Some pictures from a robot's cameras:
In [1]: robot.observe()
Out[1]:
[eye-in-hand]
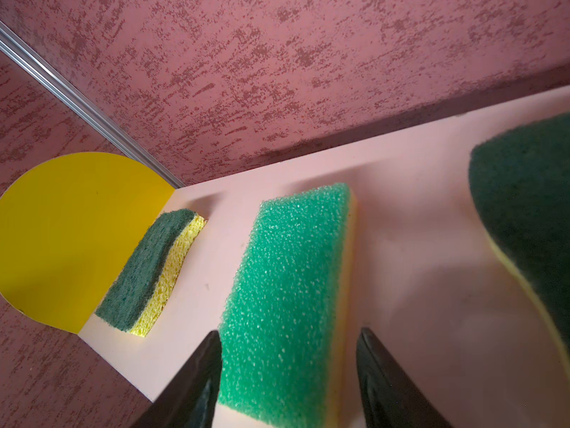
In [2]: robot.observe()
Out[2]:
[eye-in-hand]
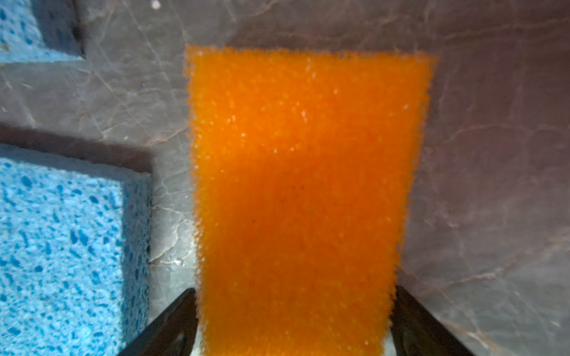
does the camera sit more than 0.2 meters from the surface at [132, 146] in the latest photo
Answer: no
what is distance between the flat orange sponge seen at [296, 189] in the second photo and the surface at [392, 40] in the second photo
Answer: about 0.058 meters
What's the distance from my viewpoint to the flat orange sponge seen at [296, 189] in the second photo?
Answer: about 0.068 meters
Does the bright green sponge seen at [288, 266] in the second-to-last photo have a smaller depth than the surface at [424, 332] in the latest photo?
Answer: no
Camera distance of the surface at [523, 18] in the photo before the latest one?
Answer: about 0.224 meters
